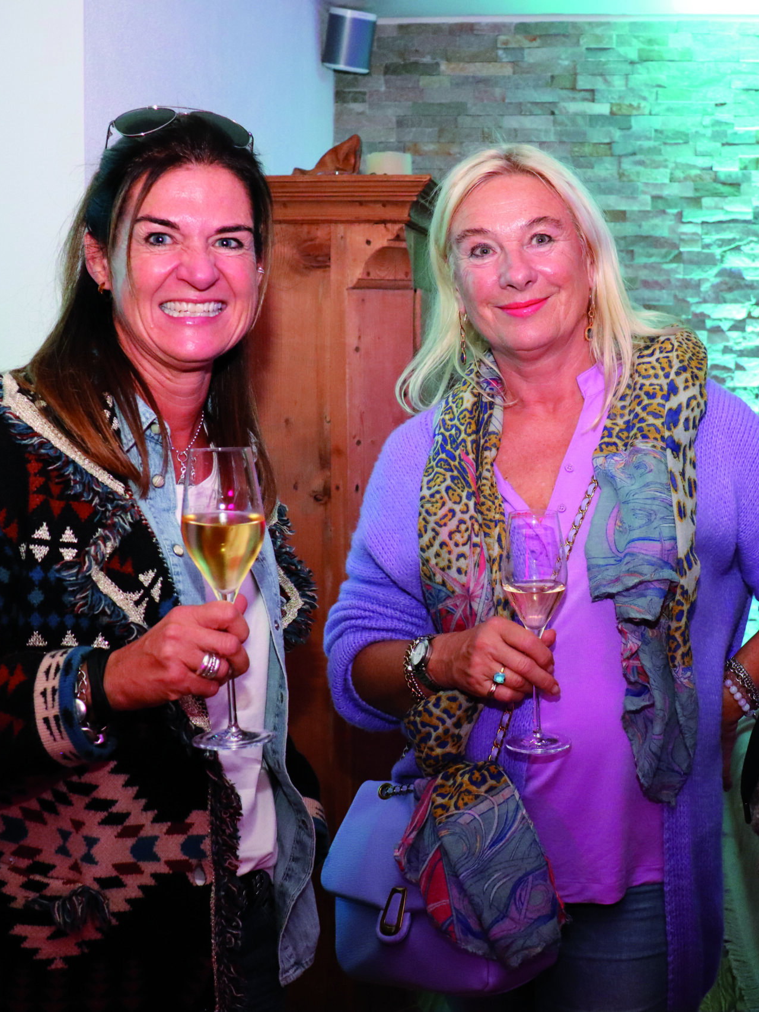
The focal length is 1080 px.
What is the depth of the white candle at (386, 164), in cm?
317.0
